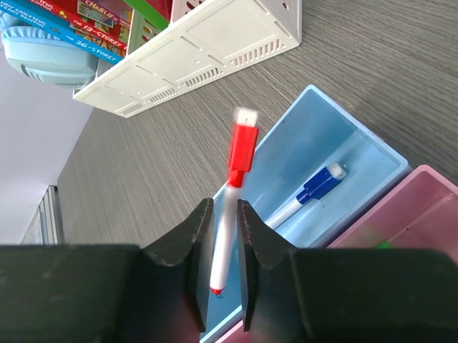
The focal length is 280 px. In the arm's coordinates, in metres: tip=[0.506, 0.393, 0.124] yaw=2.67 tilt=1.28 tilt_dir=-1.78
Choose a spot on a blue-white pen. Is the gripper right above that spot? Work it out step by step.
Blue-white pen: pixel (308, 194)
Where the gripper would land: (228, 205)
Error right in the picture ≈ 0.009 m
Error up in the picture ≈ 0.020 m
Picture right, in the arm's axes = (cos(yaw), sin(yaw)) = (cos(2.67), sin(2.67)) = (-0.891, 0.454)
Picture up, in the arm's axes = (-sin(yaw), cos(yaw)) = (-0.454, -0.891)
Move = error right · picture right + error up · picture up = 0.009 · (-0.891, 0.454) + 0.020 · (-0.454, -0.891) = (-0.017, -0.014) m
Target = tip + move = (0.506, 0.393) + (-0.017, -0.014) = (0.489, 0.379) m
Distance to move = √((-0.017)² + (-0.014)²) = 0.022 m
Lined up (within 0.02 m)? 0.022 ≥ 0.02, so no
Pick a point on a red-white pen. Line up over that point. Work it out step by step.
Red-white pen: pixel (236, 153)
Where the gripper would land: (228, 205)
Error right in the picture ≈ 0.017 m
Error up in the picture ≈ 0.022 m
Picture right, in the arm's axes = (cos(yaw), sin(yaw)) = (cos(2.67), sin(2.67)) = (-0.891, 0.454)
Picture up, in the arm's axes = (-sin(yaw), cos(yaw)) = (-0.454, -0.891)
Move = error right · picture right + error up · picture up = 0.017 · (-0.891, 0.454) + 0.022 · (-0.454, -0.891) = (-0.025, -0.012) m
Target = tip + move = (0.506, 0.393) + (-0.025, -0.012) = (0.481, 0.381) m
Distance to move = √((-0.025)² + (-0.012)²) = 0.028 m
Lined up already (within 0.02 m)? 0.028 ≥ 0.02, so no
